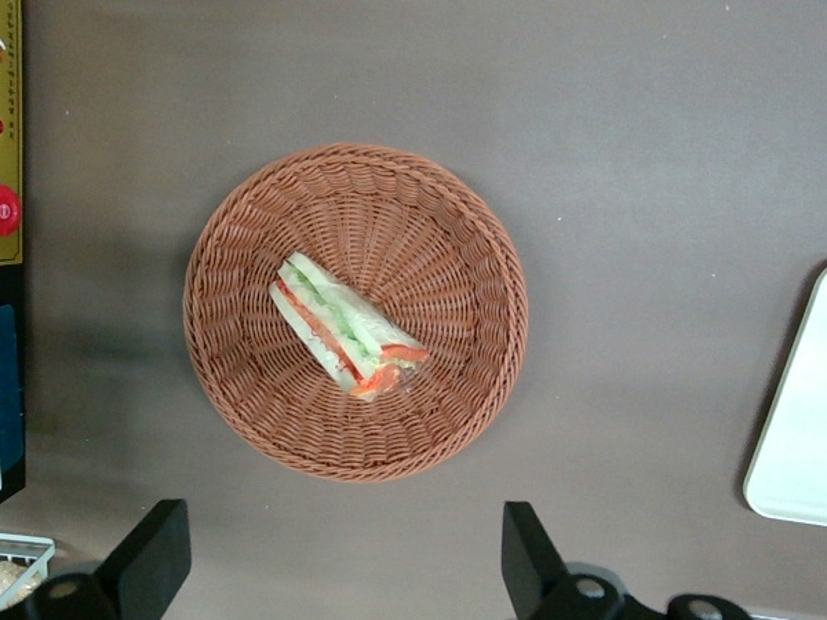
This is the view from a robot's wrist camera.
Need to align with the basket @ x=378, y=214: what's my horizontal and vertical correction, in mm?
=> 4 millimeters to the right, 108 millimeters up
